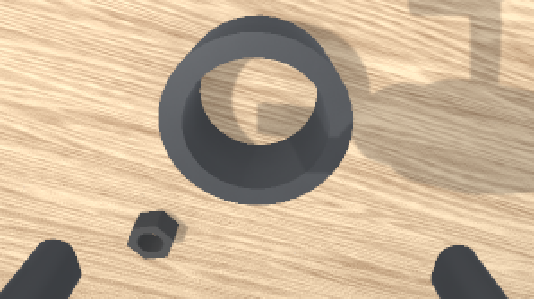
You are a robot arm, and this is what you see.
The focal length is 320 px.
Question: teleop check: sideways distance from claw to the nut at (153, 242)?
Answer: left: 3.4 in

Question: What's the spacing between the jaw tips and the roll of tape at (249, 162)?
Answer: 4.5 in

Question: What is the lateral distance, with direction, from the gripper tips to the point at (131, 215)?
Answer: left: 4.0 in

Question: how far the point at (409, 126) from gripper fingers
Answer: 6.4 in

